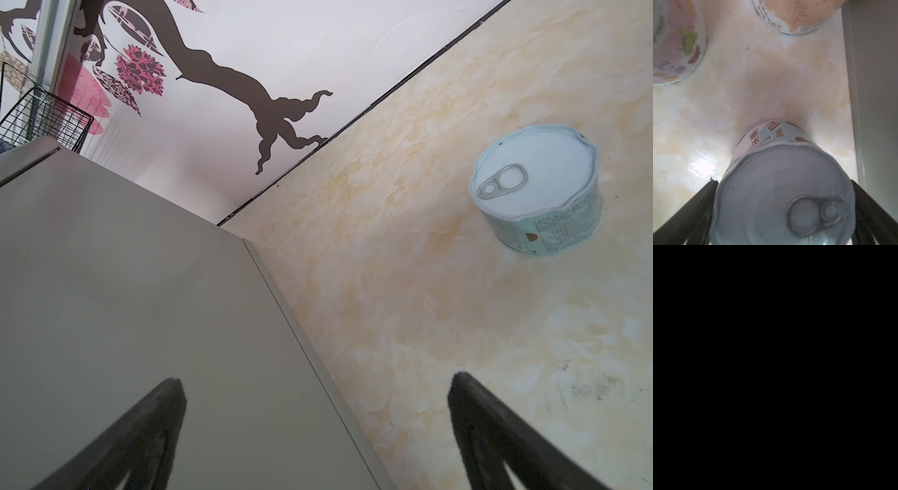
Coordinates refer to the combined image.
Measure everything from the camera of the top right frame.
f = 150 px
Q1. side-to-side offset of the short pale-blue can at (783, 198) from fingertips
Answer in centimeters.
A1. right 0.2

